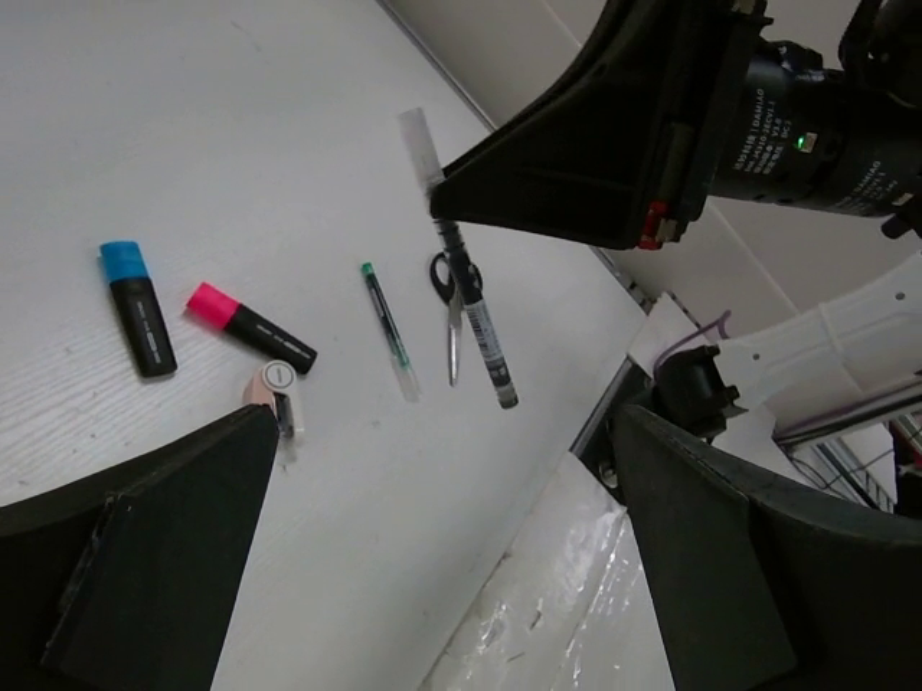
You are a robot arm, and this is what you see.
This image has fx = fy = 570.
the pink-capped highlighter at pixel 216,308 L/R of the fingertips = left
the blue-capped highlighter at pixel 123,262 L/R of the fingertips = left
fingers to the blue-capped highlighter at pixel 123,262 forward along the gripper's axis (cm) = 22
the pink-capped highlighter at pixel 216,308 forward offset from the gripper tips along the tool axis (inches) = 8
